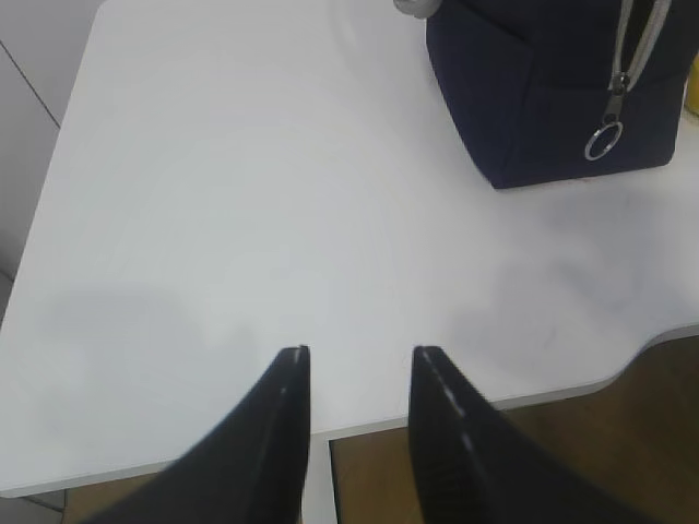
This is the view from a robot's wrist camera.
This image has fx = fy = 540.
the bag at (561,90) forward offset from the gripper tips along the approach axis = 0.249 metres
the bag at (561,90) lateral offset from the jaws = Right: 0.128 metres
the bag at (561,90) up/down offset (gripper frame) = Up: 0.042 metres
